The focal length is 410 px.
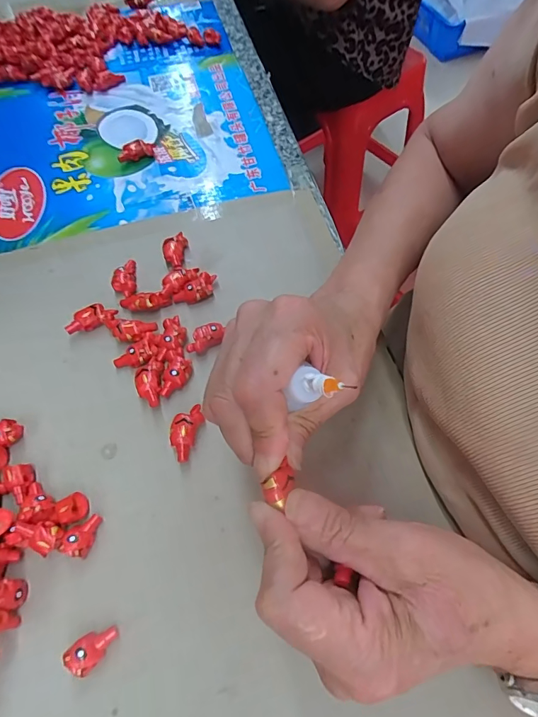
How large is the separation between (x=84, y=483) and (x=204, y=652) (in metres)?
0.13

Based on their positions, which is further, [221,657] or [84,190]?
[84,190]

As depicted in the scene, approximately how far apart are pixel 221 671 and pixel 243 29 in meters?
0.70

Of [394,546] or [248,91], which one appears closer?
[394,546]

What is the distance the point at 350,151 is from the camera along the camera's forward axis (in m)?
1.05

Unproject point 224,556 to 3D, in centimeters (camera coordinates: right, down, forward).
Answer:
(-2.6, 12.4, 25.9)

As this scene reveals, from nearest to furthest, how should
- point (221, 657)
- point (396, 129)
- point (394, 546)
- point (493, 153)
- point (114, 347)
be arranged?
point (394, 546) < point (221, 657) < point (493, 153) < point (114, 347) < point (396, 129)

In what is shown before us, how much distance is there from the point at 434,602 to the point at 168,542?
17.0cm

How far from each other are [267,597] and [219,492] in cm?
12.7

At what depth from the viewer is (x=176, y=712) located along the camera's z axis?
0.22 metres

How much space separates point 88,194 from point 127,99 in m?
0.15

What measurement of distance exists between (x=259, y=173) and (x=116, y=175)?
0.466 feet

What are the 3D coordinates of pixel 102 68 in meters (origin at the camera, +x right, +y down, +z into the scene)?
(-0.184, -0.328, 0.487)

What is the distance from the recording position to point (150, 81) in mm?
496

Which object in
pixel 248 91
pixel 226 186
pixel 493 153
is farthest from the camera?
pixel 248 91

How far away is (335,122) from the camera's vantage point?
995 millimetres

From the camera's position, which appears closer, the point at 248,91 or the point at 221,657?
the point at 221,657

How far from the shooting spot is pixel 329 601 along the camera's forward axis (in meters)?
0.15

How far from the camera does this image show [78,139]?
456mm

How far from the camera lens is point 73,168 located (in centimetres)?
43.5

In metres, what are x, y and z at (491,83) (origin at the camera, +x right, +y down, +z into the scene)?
(0.142, -0.174, 0.245)

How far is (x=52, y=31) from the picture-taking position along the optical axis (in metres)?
0.53

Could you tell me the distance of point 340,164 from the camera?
3.540 ft
